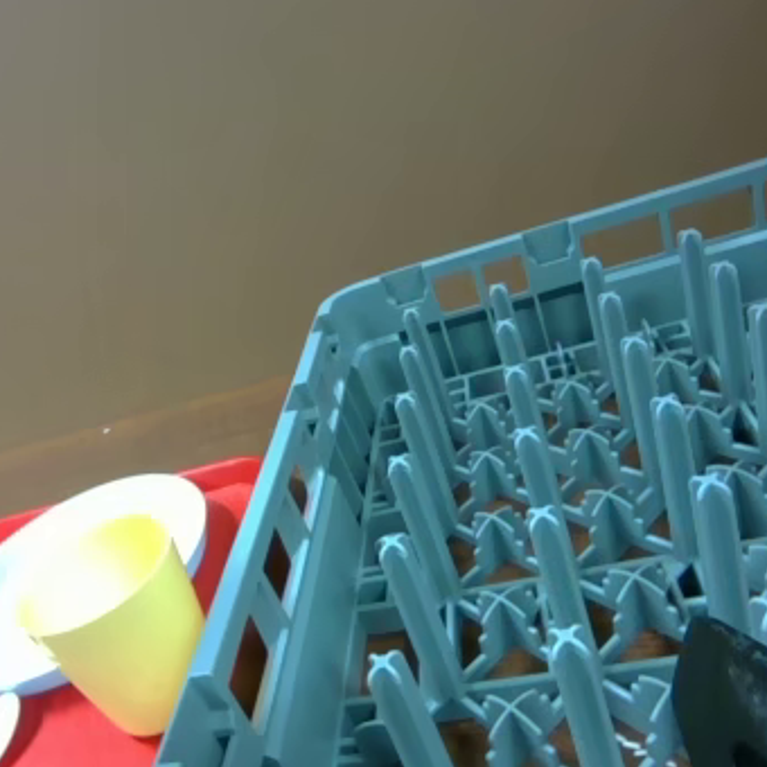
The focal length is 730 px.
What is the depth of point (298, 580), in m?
0.304
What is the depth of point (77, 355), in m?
0.697
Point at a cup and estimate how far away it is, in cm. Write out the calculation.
Position in the image: (109, 623)
Endpoints: (55, 659), (198, 598)
Size in pixels = √((198 − 55)² + (659 − 598)²) = 155 px
Actual size ≈ 6.4 cm
Distance = focal length × actual size / size in pixels = 730 × 6.4 / 155 = 30.1 cm
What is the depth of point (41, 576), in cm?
34.4
